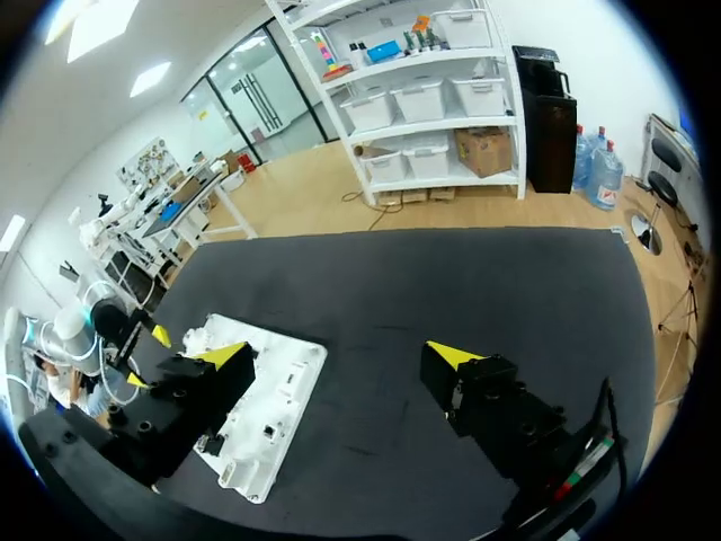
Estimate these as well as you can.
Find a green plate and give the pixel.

This image doesn't seem to have a green plate in it.

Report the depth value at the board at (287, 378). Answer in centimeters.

26.4 centimetres.

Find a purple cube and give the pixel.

The camera can't see the purple cube from here.

